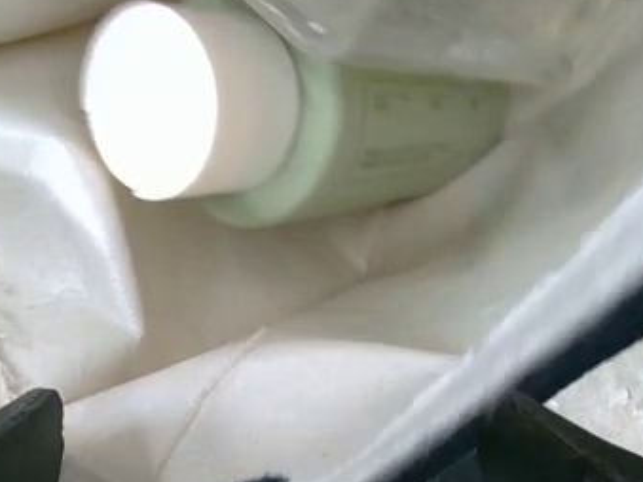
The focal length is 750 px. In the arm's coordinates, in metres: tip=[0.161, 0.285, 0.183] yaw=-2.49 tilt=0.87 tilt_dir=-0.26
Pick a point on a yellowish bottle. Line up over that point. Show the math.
Yellowish bottle: at (200, 103)
Going straight down, the gripper lands at: (540, 268)
Offset right in the image ≈ -0.032 m
Offset up in the image ≈ 0.058 m
Image right, in the arm's axes = (cos(yaw), sin(yaw)) = (cos(-2.49), sin(-2.49)) = (-0.795, -0.606)
Image up, in the arm's axes = (-sin(yaw), cos(yaw)) = (0.606, -0.795)
Move = offset right × image right + offset up × image up = -0.032 × (-0.795, -0.606) + 0.058 × (0.606, -0.795) = (0.061, -0.027) m
Target = tip + move = (0.161, 0.285) + (0.061, -0.027) = (0.222, 0.258) m
Length of the move = √(0.061² + (-0.027)²) = 0.067 m
Lined up before moving (within 0.02 m)? 0.067 ≥ 0.02, so no
